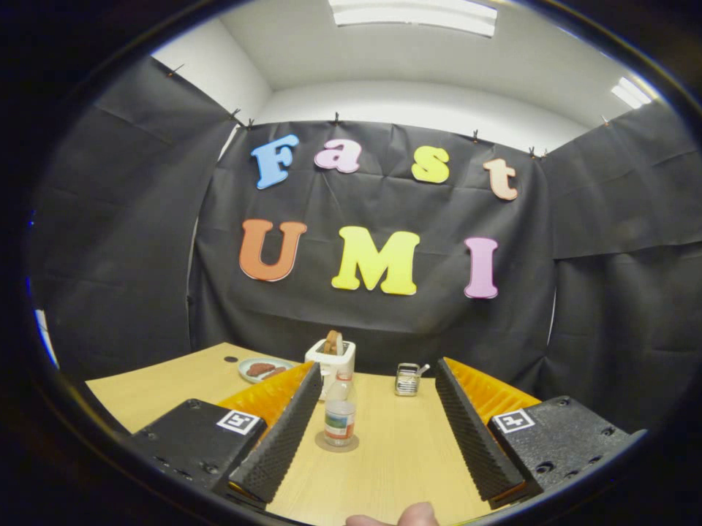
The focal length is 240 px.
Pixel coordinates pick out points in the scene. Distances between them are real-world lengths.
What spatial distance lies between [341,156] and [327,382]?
1.149 metres

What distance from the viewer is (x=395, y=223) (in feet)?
3.356

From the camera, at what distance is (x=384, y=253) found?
3.230 feet

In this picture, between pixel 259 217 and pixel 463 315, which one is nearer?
pixel 463 315

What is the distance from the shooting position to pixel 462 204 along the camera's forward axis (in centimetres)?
100.3

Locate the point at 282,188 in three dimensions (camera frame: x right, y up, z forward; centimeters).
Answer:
(-35.4, 43.1, 113.4)

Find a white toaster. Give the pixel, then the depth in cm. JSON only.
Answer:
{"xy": [334, 362], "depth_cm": 57.2}

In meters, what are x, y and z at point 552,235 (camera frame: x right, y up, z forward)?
(0.999, 0.175, 0.884)

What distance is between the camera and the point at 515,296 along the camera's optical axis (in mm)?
872

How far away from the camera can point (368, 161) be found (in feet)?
3.648

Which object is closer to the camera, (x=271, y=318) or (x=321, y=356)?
(x=321, y=356)

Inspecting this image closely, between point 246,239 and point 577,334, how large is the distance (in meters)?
1.593

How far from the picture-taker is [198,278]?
3.494 ft

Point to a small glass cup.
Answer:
(407,379)

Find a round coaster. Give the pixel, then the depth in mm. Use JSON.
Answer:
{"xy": [351, 446], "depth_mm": 354}

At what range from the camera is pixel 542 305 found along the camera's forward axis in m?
0.826

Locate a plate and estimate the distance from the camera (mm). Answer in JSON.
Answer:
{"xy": [244, 367], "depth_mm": 704}

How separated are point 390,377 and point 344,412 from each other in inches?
19.99

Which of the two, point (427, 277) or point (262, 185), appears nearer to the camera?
point (427, 277)

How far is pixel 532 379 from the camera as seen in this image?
0.765m

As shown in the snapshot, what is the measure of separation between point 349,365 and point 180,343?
3.128 feet
